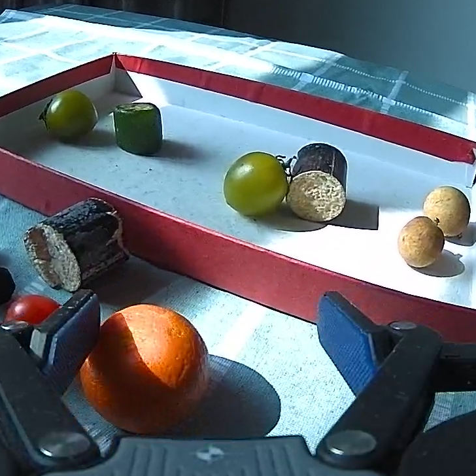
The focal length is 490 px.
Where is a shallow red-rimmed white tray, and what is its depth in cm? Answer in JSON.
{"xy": [280, 262], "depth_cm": 19.5}
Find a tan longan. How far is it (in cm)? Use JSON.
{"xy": [422, 238], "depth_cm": 23.4}
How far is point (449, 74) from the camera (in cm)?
103.3
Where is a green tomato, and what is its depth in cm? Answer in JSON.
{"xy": [255, 182], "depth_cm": 26.0}
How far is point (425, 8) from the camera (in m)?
1.017
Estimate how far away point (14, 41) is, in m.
0.562
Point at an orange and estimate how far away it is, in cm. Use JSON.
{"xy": [146, 371], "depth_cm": 12.6}
